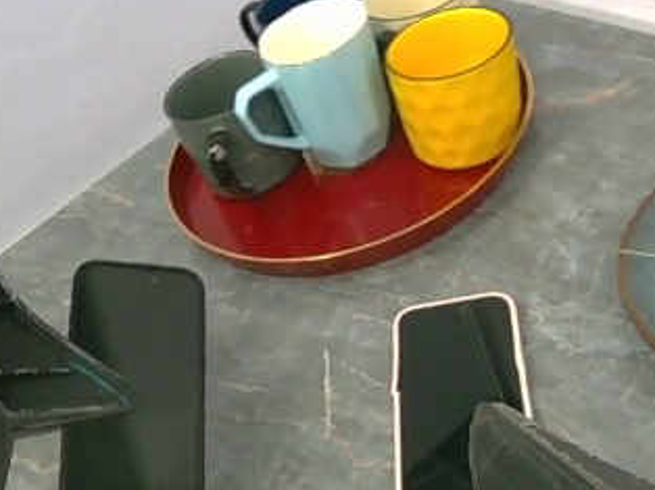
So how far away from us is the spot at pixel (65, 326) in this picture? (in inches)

25

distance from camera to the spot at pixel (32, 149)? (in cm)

79

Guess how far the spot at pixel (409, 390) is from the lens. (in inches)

19

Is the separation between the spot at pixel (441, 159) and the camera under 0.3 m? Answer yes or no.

No.

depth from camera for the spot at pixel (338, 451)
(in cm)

48

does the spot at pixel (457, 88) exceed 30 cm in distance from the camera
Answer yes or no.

Yes.

